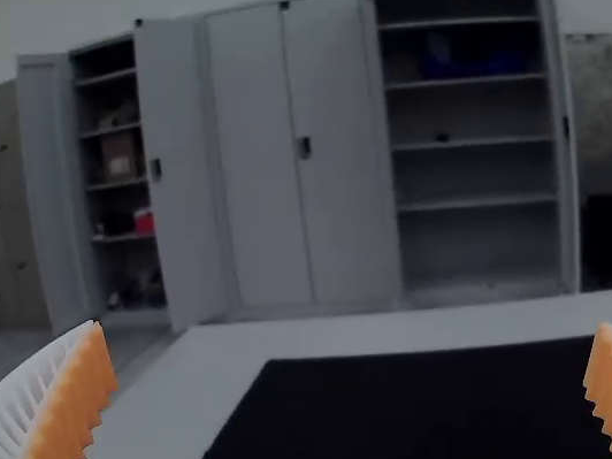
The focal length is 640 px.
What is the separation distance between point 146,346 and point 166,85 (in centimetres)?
153.5

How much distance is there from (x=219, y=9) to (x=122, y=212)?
5.157 feet

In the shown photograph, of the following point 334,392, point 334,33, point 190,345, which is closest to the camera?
point 334,392

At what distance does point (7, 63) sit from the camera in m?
4.08

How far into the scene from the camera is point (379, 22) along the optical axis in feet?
11.84

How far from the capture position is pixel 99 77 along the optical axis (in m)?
3.92

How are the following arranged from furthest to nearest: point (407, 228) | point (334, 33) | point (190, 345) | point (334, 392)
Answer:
point (407, 228)
point (334, 33)
point (190, 345)
point (334, 392)

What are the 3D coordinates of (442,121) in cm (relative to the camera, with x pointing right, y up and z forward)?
(83.4, 67.0, 380.6)

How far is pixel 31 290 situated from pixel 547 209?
3.65 meters

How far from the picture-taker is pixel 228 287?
12.725ft

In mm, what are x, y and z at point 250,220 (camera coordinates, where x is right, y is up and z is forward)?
(-335, 55, 3803)

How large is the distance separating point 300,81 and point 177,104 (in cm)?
72.2

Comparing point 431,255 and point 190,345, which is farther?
point 431,255

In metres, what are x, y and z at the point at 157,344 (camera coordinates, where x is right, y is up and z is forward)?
(-0.900, -0.681, 3.639)

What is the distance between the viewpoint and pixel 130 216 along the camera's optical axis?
419.4cm

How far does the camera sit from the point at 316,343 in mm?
1044

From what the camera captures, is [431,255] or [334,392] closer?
[334,392]

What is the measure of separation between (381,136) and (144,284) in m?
2.10

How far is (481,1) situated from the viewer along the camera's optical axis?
11.380ft

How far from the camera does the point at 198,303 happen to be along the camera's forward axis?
3.69 meters

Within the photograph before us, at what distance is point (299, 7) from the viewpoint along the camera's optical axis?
3.45m

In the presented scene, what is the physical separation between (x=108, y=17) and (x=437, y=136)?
7.709 feet
